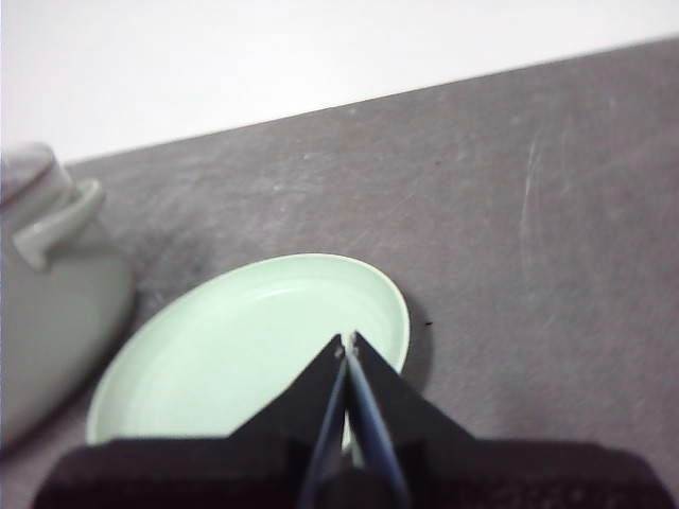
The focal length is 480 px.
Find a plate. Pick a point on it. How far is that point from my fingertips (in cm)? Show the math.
Where the fingertips would meet: pixel (347, 345), depth: about 13.4 cm
Plate: pixel (227, 347), depth: about 33.9 cm
Ahead = object depth - fingertip depth = 33.9 - 13.4 = 20.5 cm
Right of the fingertips: about -8.5 cm
Down from the fingertips: about 4.1 cm
Straight-line distance = sqrt(ahead^2 + right^2 + down^2) = sqrt(20.5^2 + (-8.5)^2 + 4.1^2) = 22.6 cm
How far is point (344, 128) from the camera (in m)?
0.688
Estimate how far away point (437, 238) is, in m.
0.393
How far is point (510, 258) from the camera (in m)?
0.345
